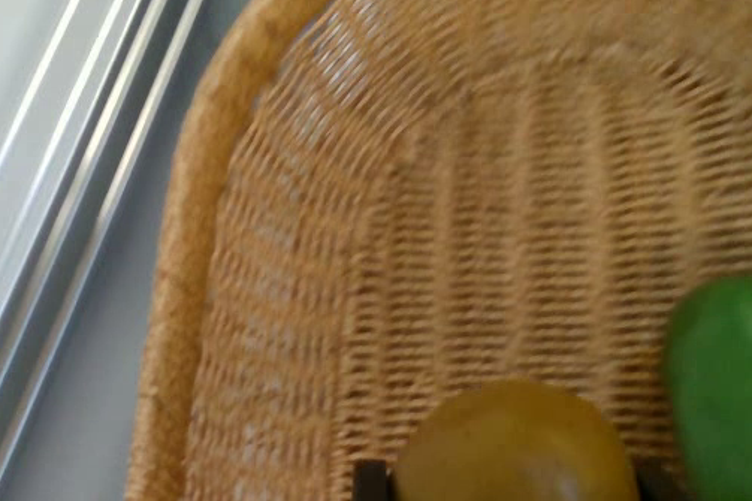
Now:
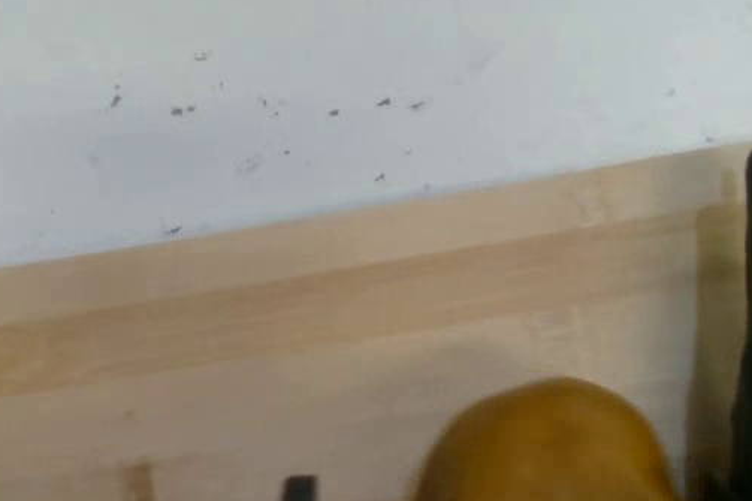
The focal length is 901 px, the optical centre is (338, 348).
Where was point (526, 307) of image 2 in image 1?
out of view
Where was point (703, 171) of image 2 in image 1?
out of view
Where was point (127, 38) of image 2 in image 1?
out of view
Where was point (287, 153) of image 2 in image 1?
out of view
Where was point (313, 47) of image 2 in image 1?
out of view
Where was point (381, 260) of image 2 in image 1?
out of view
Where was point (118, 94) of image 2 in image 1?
out of view
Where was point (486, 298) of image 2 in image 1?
out of view
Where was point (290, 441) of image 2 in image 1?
out of view
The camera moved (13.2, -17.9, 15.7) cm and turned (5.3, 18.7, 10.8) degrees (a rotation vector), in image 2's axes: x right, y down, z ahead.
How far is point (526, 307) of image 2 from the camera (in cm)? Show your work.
In image 1: out of view, so can't triangulate
Depth by eye ~ 26.8 cm
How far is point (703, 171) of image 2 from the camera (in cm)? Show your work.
In image 1: out of view, so can't triangulate
Depth by eye ~ 28.0 cm
